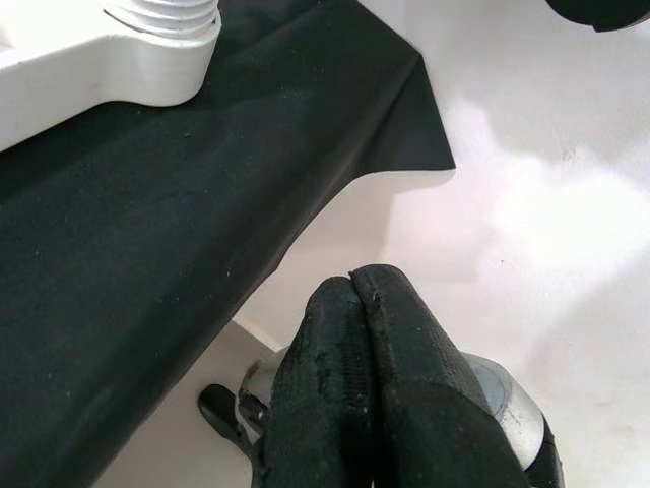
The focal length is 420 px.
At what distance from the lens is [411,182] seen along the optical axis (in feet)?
1.557

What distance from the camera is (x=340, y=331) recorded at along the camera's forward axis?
0.234 feet

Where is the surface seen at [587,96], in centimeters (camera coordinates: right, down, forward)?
(21.3, -12.3, 33.9)

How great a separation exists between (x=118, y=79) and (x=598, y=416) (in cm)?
68.5

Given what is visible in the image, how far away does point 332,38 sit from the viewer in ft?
1.028

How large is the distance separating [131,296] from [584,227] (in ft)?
1.374

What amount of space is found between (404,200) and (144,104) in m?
0.345

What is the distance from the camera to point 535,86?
0.353 metres

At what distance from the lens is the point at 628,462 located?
0.605 metres

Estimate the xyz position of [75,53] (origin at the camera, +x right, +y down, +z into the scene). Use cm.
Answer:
(-9.1, -6.9, 14.6)

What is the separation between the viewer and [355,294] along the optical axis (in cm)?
8.3

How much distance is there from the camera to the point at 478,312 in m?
0.556

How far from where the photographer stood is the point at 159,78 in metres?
0.193

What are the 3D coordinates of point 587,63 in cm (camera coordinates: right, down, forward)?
(20.4, -14.4, 32.4)

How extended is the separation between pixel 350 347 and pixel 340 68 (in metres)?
0.274

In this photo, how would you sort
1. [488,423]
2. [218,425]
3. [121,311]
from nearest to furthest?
[488,423] → [121,311] → [218,425]

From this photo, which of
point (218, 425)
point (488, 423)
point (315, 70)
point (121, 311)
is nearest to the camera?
point (488, 423)

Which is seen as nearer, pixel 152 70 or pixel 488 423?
pixel 488 423

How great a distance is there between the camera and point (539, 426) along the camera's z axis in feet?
0.973

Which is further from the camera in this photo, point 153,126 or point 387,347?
point 153,126

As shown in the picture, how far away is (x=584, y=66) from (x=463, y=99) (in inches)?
3.84

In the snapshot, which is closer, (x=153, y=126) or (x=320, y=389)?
(x=320, y=389)

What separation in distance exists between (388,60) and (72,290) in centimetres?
29.6
